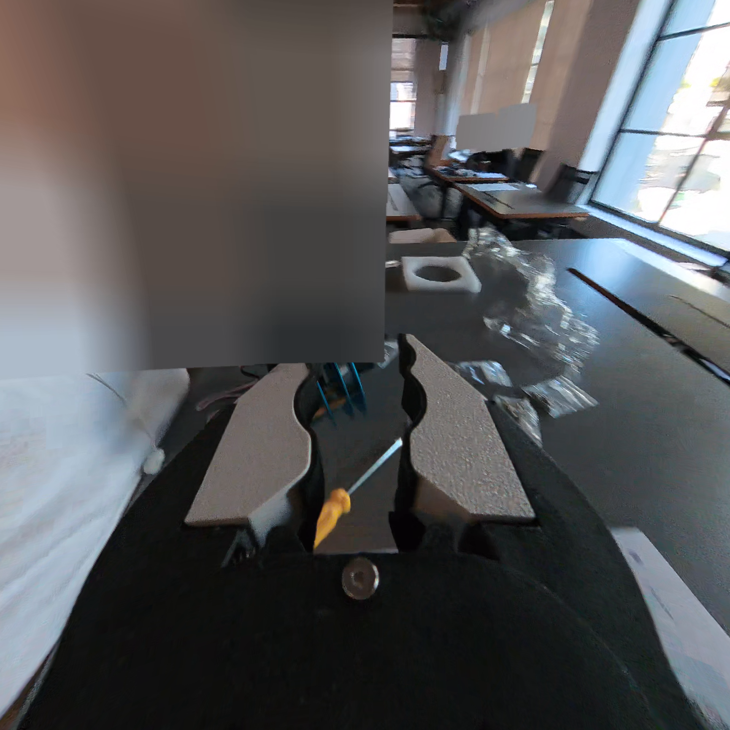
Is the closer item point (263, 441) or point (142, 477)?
point (263, 441)

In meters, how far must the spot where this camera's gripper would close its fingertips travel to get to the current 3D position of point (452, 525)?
0.102

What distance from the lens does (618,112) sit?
148.46 inches

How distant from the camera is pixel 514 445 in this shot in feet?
0.258

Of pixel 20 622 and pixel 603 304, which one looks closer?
pixel 20 622

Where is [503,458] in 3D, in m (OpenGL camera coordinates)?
(0.034, -0.023, -0.075)

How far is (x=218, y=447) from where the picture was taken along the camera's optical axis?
0.079m

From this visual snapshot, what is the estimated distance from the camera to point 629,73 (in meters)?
3.539

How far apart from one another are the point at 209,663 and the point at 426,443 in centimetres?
5.7

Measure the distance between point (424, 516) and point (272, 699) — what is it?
43 mm

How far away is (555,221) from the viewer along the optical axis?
2.617m

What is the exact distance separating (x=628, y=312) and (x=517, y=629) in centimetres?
57.2

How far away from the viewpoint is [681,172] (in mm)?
3221

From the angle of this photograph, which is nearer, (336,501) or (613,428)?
(336,501)

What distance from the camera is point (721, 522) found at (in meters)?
0.222

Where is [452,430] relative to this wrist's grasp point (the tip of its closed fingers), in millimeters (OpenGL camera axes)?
(25, -31, 70)

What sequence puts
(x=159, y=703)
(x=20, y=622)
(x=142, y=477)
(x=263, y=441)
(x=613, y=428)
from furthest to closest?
(x=613, y=428) → (x=142, y=477) → (x=20, y=622) → (x=263, y=441) → (x=159, y=703)

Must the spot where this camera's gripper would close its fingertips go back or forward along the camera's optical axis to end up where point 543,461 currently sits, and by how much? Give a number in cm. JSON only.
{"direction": "back", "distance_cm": 7.9}

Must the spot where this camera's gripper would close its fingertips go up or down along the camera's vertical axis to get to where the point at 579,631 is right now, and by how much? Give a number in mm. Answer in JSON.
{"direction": "down", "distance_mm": 52}

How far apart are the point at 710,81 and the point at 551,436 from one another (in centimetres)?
498.4

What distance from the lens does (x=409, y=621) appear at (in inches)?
1.78

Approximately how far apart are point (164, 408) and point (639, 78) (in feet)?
19.067

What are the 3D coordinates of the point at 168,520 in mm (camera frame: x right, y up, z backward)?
(-40, -32, -62)

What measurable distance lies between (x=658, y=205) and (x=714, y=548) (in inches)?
193.09

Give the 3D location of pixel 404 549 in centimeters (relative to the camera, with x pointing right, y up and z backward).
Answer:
(2.7, -12.6, -20.8)

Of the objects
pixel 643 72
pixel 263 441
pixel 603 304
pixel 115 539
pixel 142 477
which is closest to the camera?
pixel 115 539

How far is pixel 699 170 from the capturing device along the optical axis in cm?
306.0
